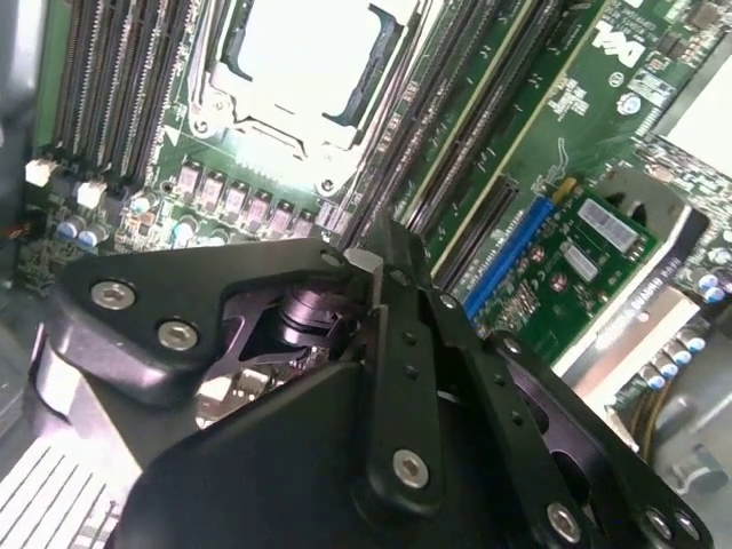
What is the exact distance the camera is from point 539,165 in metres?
0.189

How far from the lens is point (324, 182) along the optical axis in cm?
19.2

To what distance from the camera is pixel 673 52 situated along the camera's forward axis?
0.167m

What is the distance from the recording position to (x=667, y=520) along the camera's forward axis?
0.081 meters

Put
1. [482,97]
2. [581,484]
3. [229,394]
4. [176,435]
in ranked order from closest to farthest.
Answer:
1. [176,435]
2. [581,484]
3. [482,97]
4. [229,394]

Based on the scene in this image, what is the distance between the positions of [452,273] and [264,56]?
11.9cm

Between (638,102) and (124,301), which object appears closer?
(124,301)

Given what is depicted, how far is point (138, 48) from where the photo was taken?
0.551 feet

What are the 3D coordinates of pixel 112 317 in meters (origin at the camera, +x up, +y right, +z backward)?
(-0.007, -0.038, -0.067)

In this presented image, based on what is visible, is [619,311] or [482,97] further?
[482,97]

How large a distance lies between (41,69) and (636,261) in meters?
0.221

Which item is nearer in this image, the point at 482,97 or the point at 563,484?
the point at 563,484

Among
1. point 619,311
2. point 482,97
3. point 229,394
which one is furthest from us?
point 229,394

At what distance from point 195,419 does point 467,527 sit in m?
0.044

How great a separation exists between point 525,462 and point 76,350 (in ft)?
0.238

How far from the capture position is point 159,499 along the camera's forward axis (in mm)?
51

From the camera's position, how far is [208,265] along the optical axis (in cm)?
8.9

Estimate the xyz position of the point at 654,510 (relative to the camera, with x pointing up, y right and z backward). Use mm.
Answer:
(-44, 53, -82)

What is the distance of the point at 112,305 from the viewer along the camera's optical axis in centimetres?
6.9

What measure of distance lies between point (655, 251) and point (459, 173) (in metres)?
0.081

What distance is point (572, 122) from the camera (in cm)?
18.0

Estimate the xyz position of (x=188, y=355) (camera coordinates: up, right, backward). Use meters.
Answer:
(-0.013, -0.027, -0.068)

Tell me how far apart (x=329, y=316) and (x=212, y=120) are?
0.109 metres
